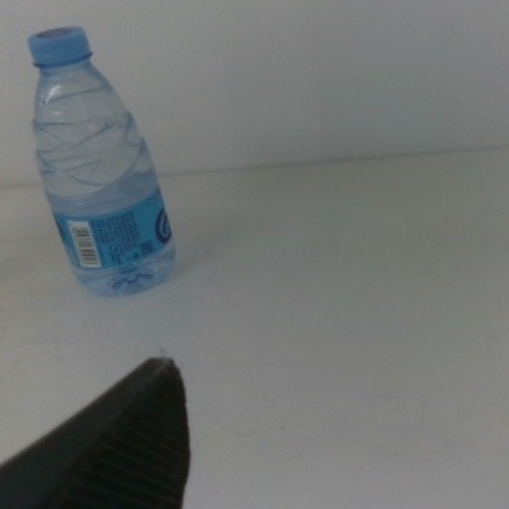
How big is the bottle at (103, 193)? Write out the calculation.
Real size ≈ 16.5 cm
Endpoints: (50, 30), (136, 291)
Apparent size = √((136 − 50)² + (291 − 30)²) = 275 px
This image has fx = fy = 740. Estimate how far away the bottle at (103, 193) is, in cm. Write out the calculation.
Distance = focal length × real size ÷ apparent size = 740 × 16.5 ÷ 275 = 44.4 cm
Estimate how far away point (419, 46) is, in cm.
59.5
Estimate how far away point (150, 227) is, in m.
0.47
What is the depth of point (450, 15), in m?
0.58
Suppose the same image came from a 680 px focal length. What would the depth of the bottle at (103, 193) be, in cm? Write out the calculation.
Distance = focal length × real size ÷ apparent size = 680 × 16.5 ÷ 275 = 40.8 cm
